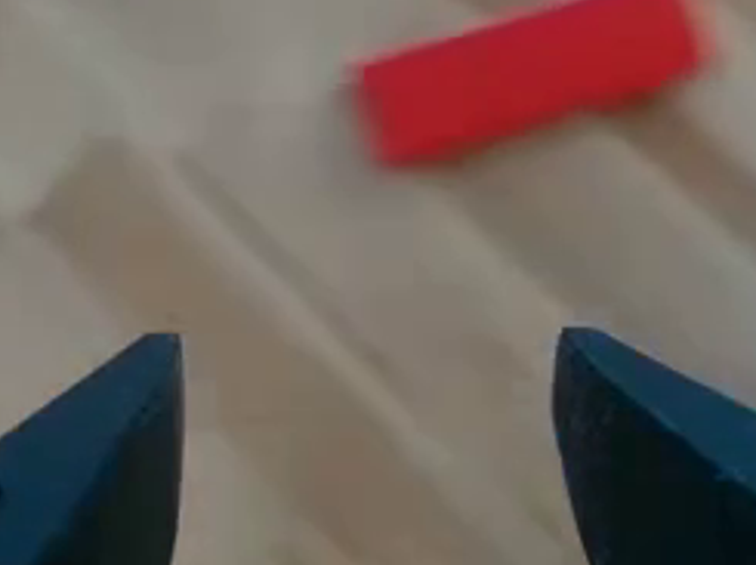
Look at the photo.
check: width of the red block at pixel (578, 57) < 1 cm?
no
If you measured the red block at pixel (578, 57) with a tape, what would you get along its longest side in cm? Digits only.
8.7
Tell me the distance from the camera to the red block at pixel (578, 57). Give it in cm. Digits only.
26.1
